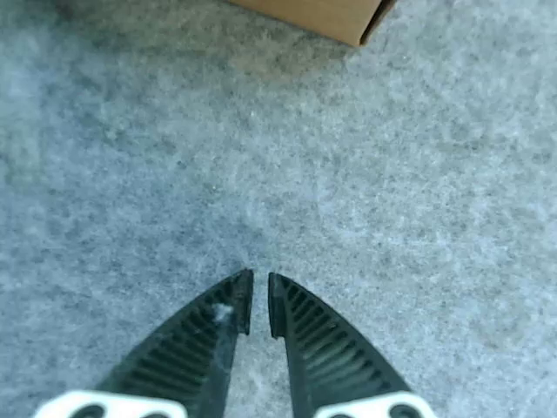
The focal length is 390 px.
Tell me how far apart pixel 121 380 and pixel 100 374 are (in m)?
0.05

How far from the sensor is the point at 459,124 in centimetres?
14.6

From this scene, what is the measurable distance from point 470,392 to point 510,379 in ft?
0.05

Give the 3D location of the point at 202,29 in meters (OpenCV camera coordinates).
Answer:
(-0.031, -0.064, 0.140)

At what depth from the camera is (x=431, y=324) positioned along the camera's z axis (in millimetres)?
138

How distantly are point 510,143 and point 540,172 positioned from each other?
1.6 centimetres

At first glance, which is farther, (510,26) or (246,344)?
(510,26)

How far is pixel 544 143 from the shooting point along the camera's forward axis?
14.9cm

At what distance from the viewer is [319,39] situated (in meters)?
0.14

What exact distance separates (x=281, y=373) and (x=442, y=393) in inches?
2.24

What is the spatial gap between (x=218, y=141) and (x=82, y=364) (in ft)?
0.27

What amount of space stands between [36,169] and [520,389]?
182mm

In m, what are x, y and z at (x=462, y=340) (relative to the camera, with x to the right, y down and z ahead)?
(0.061, 0.046, 0.139)

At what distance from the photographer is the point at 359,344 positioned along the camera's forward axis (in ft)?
0.30

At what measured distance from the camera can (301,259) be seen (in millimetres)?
135

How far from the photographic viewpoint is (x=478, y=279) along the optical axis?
0.465ft

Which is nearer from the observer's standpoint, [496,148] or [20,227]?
[20,227]

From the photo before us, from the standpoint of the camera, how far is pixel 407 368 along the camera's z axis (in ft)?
0.45

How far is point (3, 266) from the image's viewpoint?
4.89 inches

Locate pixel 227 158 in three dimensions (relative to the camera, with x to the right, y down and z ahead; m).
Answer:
(-0.021, -0.017, 0.135)
